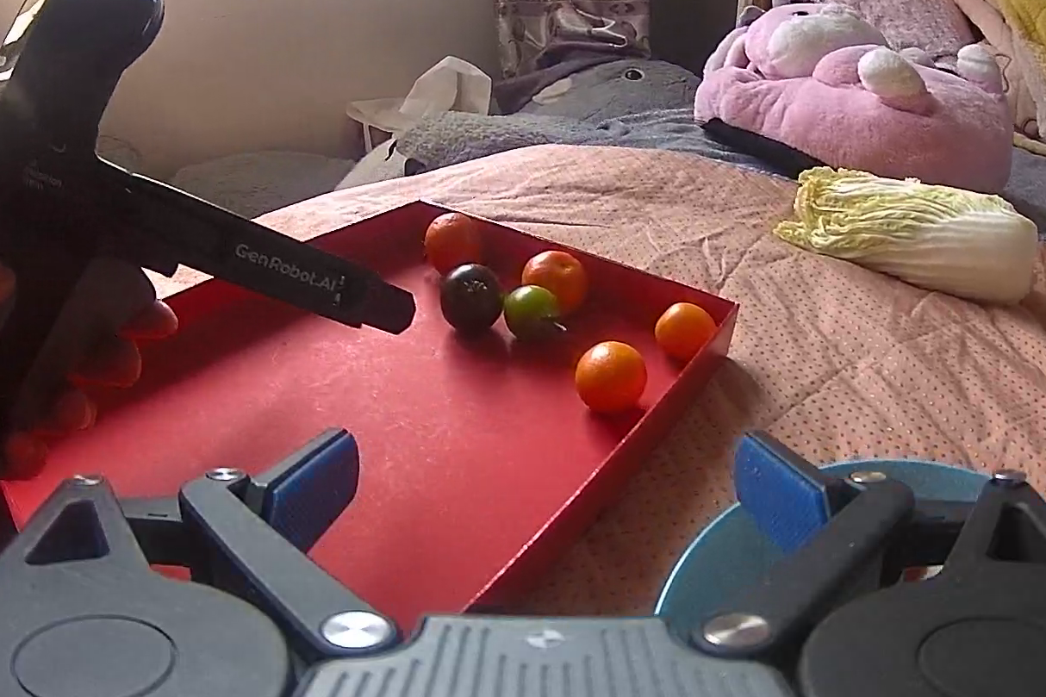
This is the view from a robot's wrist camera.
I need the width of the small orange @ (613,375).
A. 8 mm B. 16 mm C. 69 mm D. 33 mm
D

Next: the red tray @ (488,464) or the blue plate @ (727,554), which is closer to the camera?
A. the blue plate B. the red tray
A

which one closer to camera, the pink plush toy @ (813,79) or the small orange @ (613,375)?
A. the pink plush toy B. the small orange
B

